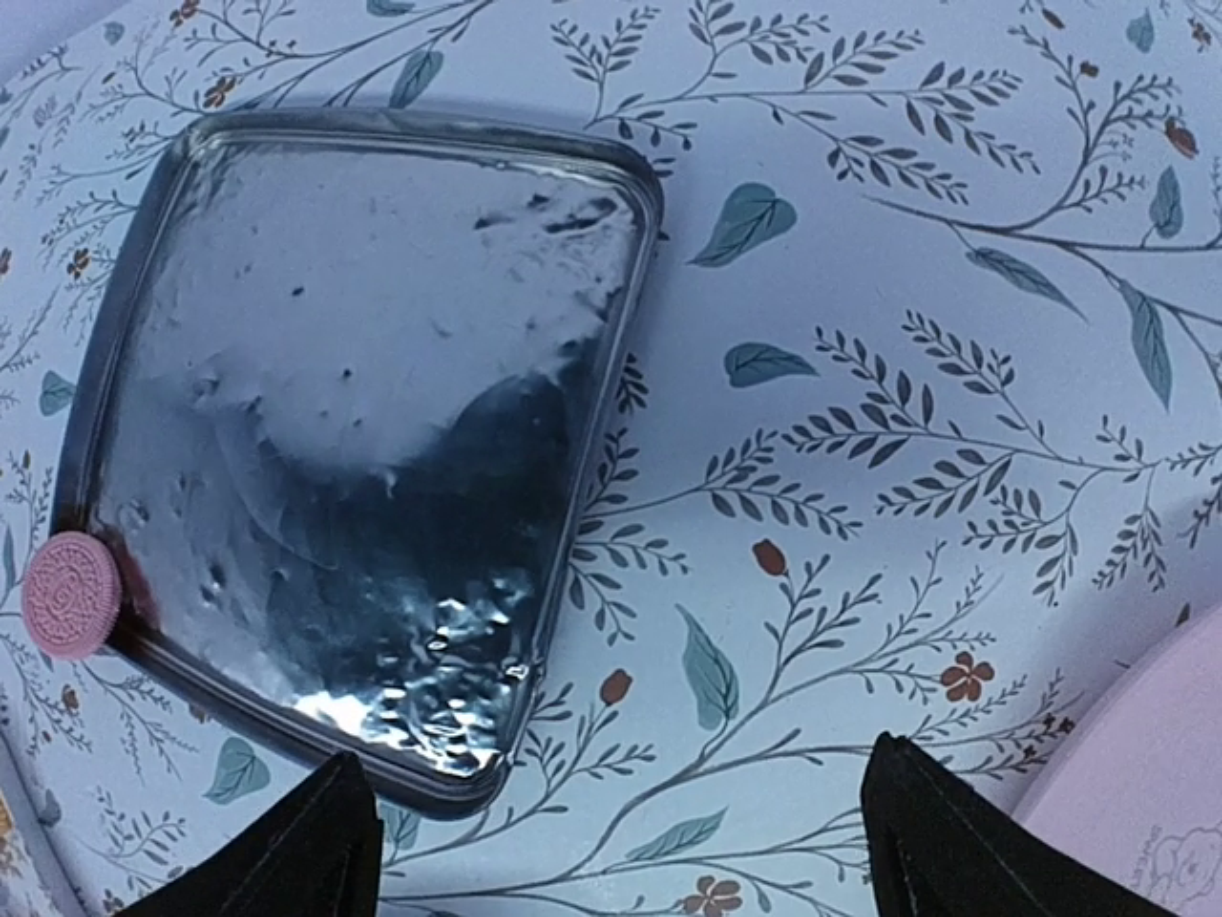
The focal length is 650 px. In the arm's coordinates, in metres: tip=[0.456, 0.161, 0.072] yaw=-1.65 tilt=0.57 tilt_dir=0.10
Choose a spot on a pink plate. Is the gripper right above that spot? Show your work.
Pink plate: pixel (1127, 797)
Where the gripper would land: (648, 693)
Gap right in the image ≈ 0.141 m
Gap up in the image ≈ -0.045 m
Image right, in the arm's axes = (cos(yaw), sin(yaw)) = (cos(-1.65), sin(-1.65)) = (-0.079, -0.997)
Image up, in the arm's axes = (-sin(yaw), cos(yaw)) = (0.997, -0.079)
Move = gap right × image right + gap up × image up = 0.141 × (-0.079, -0.997) + (-0.045) × (0.997, -0.079) = (-0.056, -0.137) m
New position = tip + move = (0.456, 0.161) + (-0.056, -0.137) = (0.400, 0.024) m
Distance to move = √((-0.056)² + (-0.137)²) = 0.148 m
Lined up (within 0.02 m)? 0.148 ≥ 0.02, so no
